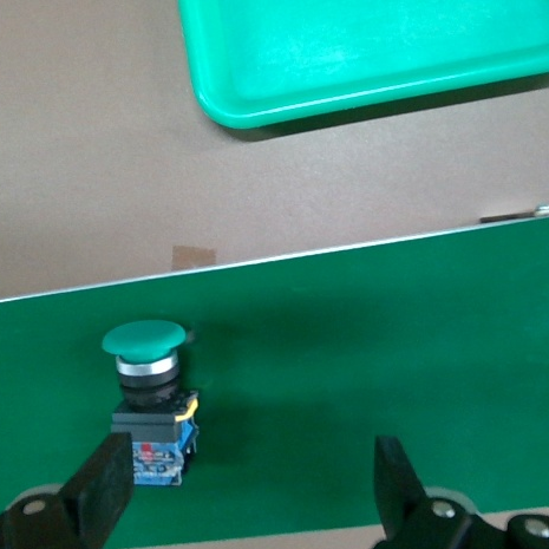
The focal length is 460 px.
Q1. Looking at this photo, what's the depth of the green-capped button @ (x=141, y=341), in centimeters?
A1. That's 21.7 centimeters.

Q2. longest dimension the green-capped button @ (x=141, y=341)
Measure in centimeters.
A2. 3.9 centimeters.

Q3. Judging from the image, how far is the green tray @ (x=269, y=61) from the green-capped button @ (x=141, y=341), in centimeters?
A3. They're about 18.9 centimeters apart.

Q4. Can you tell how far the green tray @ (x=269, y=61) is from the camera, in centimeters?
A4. Somewhere near 28.4 centimeters.

